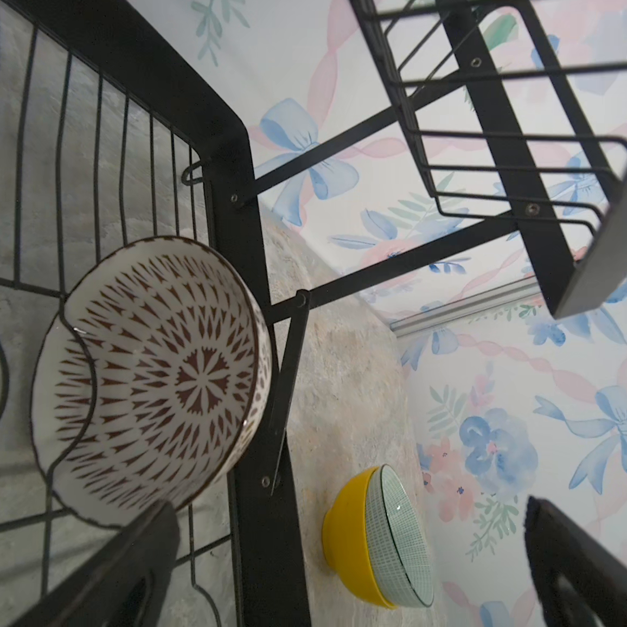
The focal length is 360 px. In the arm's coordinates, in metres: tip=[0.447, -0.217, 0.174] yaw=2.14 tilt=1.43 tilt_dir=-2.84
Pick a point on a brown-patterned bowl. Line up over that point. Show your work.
Brown-patterned bowl: pixel (164, 316)
Where the gripper would land: (20, 577)
Offset right in the picture ≈ -0.021 m, ignoring height (the point only appears right of the landing spot because of the viewpoint)
Offset up in the picture ≈ 0.092 m
Picture right, in the arm's axes = (cos(yaw), sin(yaw)) = (cos(2.14), sin(2.14)) = (-0.539, 0.842)
Picture up, in the arm's axes = (-sin(yaw), cos(yaw)) = (-0.842, -0.539)
Move = offset right * picture right + offset up * picture up = -0.021 * (-0.539, 0.842) + 0.092 * (-0.842, -0.539) = (-0.066, -0.067) m
Target = tip + move = (0.447, -0.217) + (-0.066, -0.067) = (0.381, -0.284) m
Distance to move = sqrt((-0.066)^2 + (-0.067)^2) = 0.094 m
Lined up before moving (within 0.02 m)? 0.094 >= 0.02, so no
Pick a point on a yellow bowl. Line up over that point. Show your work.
Yellow bowl: pixel (345, 546)
Where the gripper would land: (20, 577)
Offset right in the picture ≈ 0.217 m
Offset up in the picture ≈ 0.055 m
Picture right, in the arm's axes = (cos(yaw), sin(yaw)) = (cos(2.14), sin(2.14)) = (-0.539, 0.842)
Picture up, in the arm's axes = (-sin(yaw), cos(yaw)) = (-0.842, -0.539)
Move = offset right * picture right + offset up * picture up = 0.217 * (-0.539, 0.842) + 0.055 * (-0.842, -0.539) = (-0.163, 0.153) m
Target = tip + move = (0.447, -0.217) + (-0.163, 0.153) = (0.284, -0.064) m
Distance to move = sqrt((-0.163)^2 + 0.153^2) = 0.224 m
Lined up before moving (within 0.02 m)? 0.224 >= 0.02, so no
